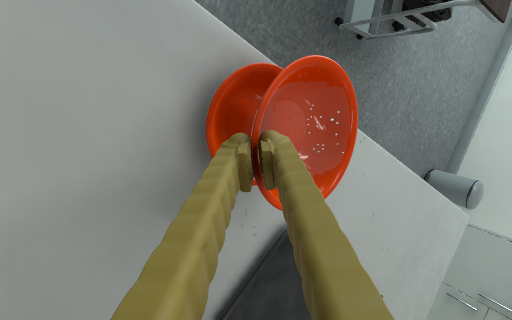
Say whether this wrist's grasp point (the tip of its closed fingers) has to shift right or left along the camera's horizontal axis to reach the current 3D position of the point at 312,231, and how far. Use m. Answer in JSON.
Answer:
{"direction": "right", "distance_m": 0.021}

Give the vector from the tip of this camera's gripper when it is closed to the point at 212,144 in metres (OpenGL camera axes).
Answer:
(-0.050, 0.014, -0.072)

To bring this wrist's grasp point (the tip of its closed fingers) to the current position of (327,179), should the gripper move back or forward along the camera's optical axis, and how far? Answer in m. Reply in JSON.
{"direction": "forward", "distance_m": 0.073}

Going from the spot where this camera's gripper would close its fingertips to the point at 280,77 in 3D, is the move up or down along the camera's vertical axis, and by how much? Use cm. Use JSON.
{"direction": "up", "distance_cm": 6.4}

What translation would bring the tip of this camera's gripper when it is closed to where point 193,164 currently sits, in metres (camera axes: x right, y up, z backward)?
(-0.081, -0.009, -0.113)

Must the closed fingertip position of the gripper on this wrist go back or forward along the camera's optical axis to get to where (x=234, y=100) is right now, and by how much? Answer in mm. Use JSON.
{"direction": "forward", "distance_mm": 117}

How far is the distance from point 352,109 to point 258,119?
13.5 centimetres

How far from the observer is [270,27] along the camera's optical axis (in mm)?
1200

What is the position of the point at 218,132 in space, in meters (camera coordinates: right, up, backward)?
(-0.048, 0.035, -0.343)

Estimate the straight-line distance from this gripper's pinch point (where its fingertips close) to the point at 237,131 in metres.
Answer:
0.14

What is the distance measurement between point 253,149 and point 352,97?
141mm

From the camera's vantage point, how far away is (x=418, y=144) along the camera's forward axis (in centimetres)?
217.6

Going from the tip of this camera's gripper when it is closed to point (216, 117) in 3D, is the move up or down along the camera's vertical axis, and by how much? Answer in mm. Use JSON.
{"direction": "up", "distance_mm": 49}

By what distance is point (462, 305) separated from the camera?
5.663 feet

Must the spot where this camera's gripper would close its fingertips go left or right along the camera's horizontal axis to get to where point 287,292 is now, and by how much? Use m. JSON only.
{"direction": "right", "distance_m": 0.059}

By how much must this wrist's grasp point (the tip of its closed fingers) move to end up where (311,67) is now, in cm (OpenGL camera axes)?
(5.0, 8.2, -1.4)

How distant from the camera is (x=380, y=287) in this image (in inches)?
28.57

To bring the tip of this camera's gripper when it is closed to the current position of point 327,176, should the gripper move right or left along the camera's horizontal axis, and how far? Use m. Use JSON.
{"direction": "right", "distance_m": 0.081}

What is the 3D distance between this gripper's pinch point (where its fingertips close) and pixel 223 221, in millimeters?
97

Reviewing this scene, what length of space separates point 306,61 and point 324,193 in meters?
0.14
